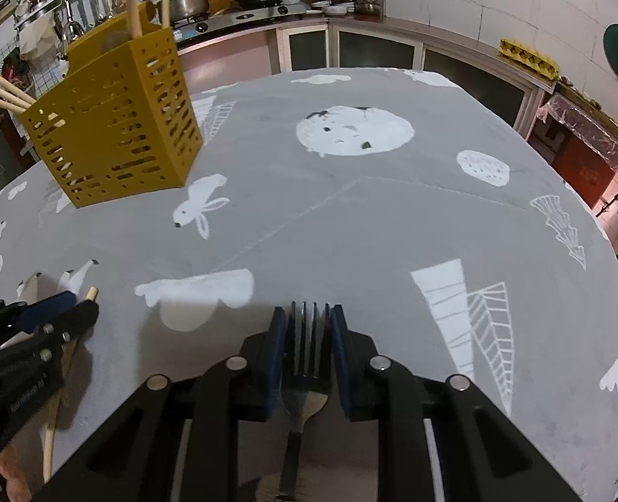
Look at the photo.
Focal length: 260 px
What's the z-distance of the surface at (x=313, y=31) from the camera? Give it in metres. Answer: Around 0.988 metres.
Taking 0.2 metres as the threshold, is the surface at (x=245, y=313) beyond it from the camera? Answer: no
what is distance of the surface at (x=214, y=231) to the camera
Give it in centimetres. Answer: I'd estimate 16.7 centimetres.
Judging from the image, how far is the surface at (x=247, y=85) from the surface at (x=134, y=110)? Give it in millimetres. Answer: That's roughly 212 millimetres.
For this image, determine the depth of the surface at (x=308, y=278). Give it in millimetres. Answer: 144 millimetres or so.
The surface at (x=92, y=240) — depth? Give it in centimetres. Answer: Looks like 17.0 centimetres.
